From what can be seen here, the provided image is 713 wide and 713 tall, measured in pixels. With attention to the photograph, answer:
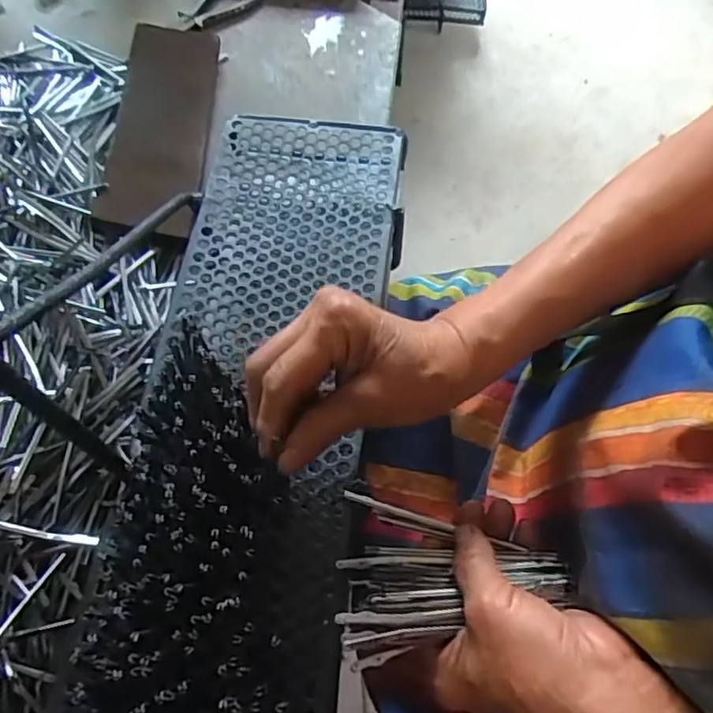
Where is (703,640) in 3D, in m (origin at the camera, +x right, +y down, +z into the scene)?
(0.141, 0.115, 0.254)

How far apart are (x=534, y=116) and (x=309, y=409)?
4.105 feet

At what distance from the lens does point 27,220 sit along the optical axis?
0.527 m

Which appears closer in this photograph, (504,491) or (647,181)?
(647,181)

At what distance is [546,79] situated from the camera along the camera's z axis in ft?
4.632

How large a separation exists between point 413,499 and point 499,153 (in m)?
1.003

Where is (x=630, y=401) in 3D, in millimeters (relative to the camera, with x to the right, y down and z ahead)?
(136, 22, 310)

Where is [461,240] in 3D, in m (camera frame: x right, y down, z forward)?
(0.201, -0.222, 1.203)

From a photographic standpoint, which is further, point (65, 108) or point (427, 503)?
point (65, 108)

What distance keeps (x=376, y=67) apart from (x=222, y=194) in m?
0.276

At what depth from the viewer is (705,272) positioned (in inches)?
12.69

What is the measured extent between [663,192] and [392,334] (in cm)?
16.3

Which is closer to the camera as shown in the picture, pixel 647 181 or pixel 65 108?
pixel 647 181

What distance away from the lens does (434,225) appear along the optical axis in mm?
1222

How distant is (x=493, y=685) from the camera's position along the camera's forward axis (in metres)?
0.282

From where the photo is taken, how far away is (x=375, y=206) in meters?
0.472

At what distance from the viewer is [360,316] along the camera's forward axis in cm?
30.2

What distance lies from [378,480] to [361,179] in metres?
0.237

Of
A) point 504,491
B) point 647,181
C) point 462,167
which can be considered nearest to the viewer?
point 647,181

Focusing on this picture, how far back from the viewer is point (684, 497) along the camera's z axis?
0.860ft

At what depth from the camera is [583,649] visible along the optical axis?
0.275 m

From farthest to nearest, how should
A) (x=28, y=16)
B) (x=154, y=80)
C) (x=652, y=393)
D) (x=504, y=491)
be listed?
(x=28, y=16) > (x=154, y=80) > (x=504, y=491) > (x=652, y=393)

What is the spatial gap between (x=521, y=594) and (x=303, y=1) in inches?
26.43
